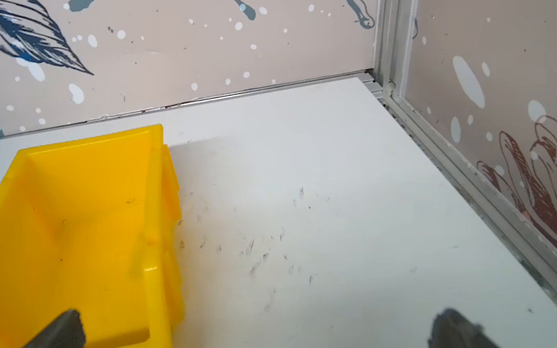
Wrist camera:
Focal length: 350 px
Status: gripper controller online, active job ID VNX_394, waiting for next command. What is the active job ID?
The active job ID is VNX_394.
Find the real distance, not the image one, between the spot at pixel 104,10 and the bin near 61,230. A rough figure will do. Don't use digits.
twenty-seven centimetres
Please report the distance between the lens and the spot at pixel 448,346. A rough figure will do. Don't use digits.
nine centimetres
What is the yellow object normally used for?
Holding or storing small items
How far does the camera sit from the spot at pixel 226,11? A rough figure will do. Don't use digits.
forty-five centimetres
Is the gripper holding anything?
No, the gripper isn't holding anything.
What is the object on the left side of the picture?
A yellow plastic bin
